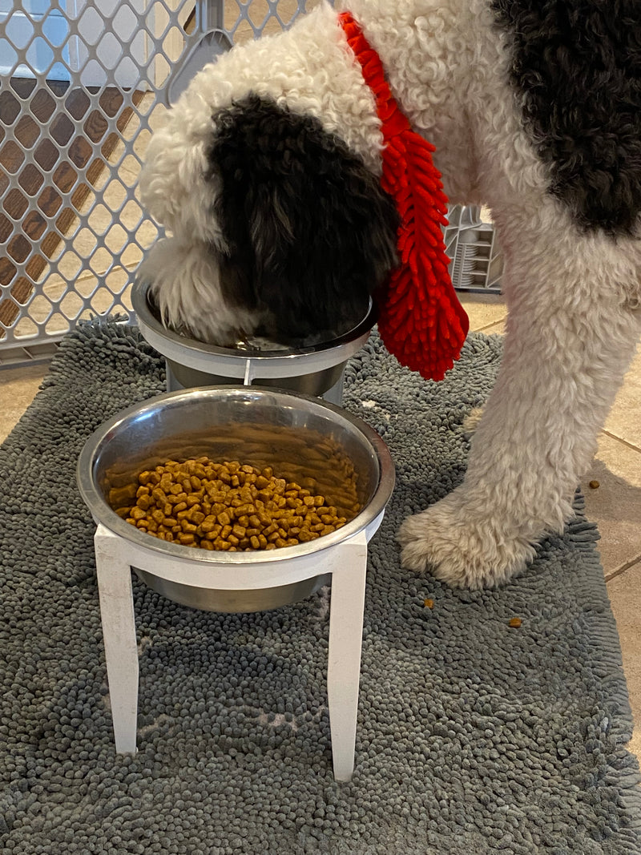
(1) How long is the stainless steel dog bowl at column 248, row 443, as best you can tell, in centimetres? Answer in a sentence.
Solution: It's 24.1 centimeters long.
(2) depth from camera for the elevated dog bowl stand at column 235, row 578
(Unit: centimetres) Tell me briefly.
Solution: About 92.0 centimeters from the camera.
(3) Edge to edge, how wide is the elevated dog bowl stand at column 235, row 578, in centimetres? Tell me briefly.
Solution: Probably around 17.7 centimeters.
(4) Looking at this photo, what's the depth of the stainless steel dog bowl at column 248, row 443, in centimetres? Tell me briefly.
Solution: 109.7 centimeters.
